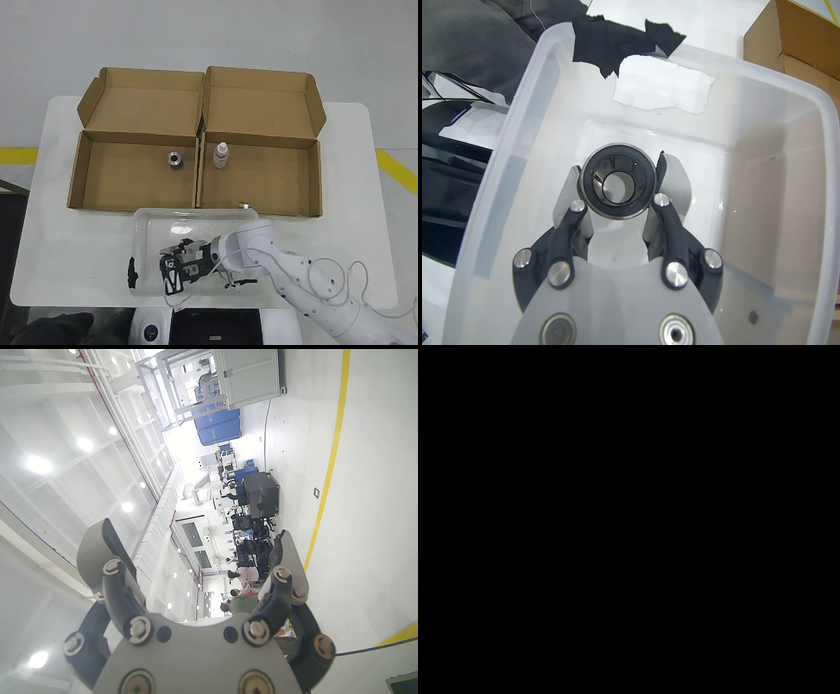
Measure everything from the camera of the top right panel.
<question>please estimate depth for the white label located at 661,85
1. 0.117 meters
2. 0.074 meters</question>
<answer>1</answer>
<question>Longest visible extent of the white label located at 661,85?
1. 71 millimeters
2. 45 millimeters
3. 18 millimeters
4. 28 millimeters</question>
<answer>1</answer>
